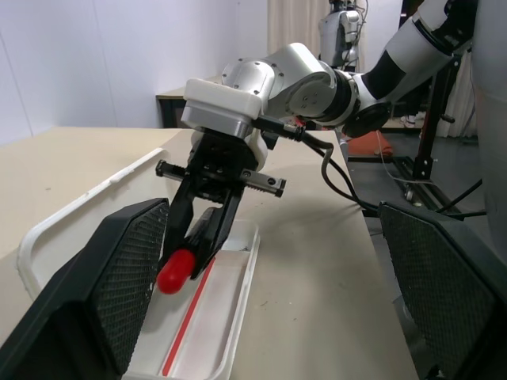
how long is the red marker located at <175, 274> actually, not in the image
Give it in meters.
0.033 meters
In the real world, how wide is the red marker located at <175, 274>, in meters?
0.017 meters
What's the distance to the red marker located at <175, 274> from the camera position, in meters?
0.208 meters
